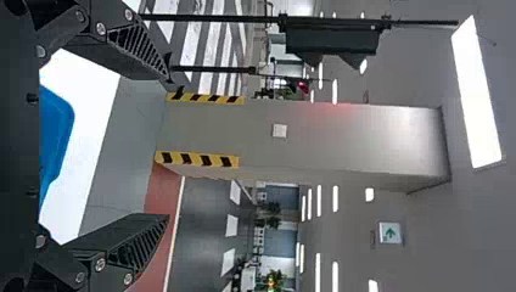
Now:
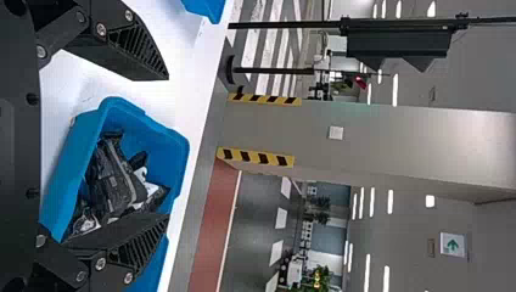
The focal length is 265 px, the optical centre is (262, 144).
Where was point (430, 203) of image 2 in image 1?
[369, 197]
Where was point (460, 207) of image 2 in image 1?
[395, 198]
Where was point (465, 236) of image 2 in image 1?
[400, 224]
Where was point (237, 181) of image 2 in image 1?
[181, 188]
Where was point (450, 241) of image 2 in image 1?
[388, 230]
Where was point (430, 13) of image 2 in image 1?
hidden
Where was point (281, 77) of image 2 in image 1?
[225, 80]
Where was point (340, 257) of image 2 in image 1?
[292, 259]
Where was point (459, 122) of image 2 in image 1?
[389, 116]
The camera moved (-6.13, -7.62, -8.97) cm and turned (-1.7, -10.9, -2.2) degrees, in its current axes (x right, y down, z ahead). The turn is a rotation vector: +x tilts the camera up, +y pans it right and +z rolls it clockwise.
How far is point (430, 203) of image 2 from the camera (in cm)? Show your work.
Same point in image 1: (369, 197)
Lens distortion: small
With the camera's turn undone = (369, 197) rotated by (1.7, 10.9, 2.2) degrees = (430, 199)
Shift in y = 199 - 203 = -4 px, too small to triangulate
Depth by eye: about 389.9 cm
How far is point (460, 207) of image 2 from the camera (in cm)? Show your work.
Same point in image 1: (395, 198)
Lens distortion: small
With the camera's turn undone = (395, 198) rotated by (1.7, 10.9, 2.2) degrees = (462, 203)
Shift in y = 203 - 207 = -4 px, too small to triangulate
Depth by eye: about 305.4 cm
